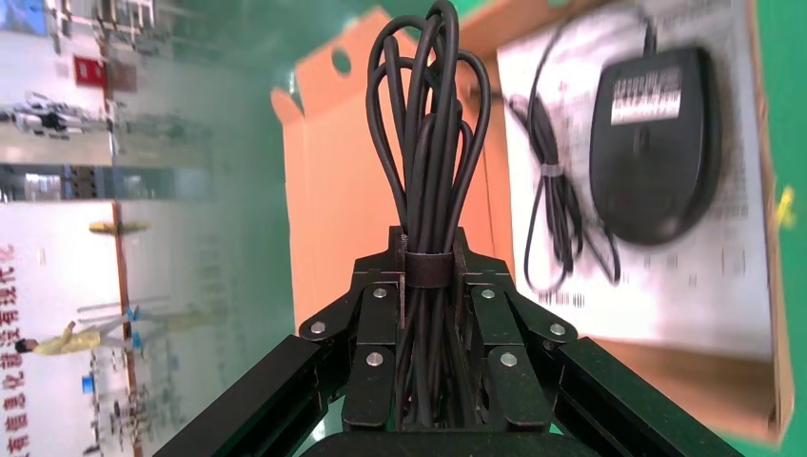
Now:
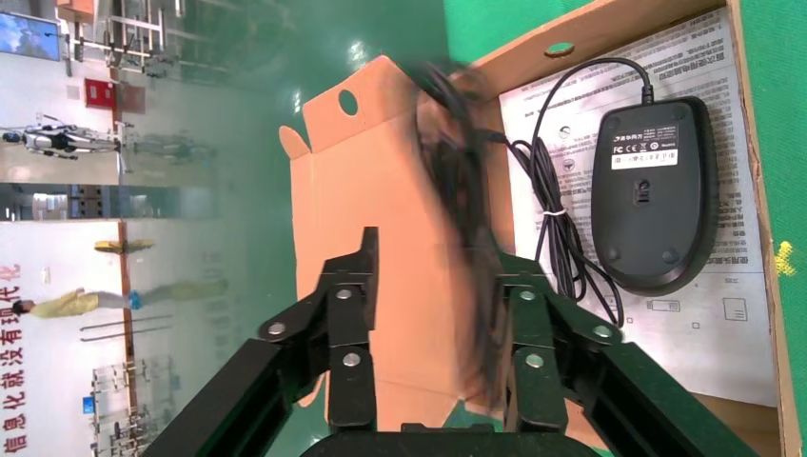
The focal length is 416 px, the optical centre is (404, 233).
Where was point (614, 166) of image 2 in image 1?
[613, 120]
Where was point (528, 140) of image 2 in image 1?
[526, 98]
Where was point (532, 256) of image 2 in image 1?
[527, 219]
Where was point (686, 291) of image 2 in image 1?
[684, 245]
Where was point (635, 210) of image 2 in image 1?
[634, 164]
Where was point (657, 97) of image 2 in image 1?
[659, 48]
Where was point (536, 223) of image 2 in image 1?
[533, 181]
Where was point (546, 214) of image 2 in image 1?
[543, 175]
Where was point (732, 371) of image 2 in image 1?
[727, 325]
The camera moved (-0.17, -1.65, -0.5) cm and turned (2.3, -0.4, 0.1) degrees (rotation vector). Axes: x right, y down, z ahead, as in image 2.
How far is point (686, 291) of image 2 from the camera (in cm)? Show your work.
In image 1: (684, 245)
Lens distortion: small
With the camera's turn undone = (684, 245) rotated by (-2.3, 0.4, -0.1) degrees = (689, 261)
Parallax in y = 261 - 291 = -30 px
Pixels from centre = 261 - 233 = 28 px
Depth = (focal length * move down - pixels from centre * move ahead) / parallax = (416 * (-1.65) - 28 * (-0.5)) / (-30) = (-686.4 - (-14)) / (-30) = -672.4 / (-30) = 22.4 cm
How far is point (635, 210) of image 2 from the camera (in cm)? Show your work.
In image 1: (634, 164)
Lens distortion: small
With the camera's turn undone = (634, 164) rotated by (-2.3, 0.4, -0.1) degrees = (636, 180)
Parallax in y = 180 - 210 = -30 px
Pixels from centre = 180 - 233 = -53 px
Depth = (focal length * move down - pixels from centre * move ahead) / parallax = (416 * (-1.65) - (-53) * (-0.5)) / (-30) = (-686.4 - 26.5) / (-30) = -712.9 / (-30) = 23.8 cm
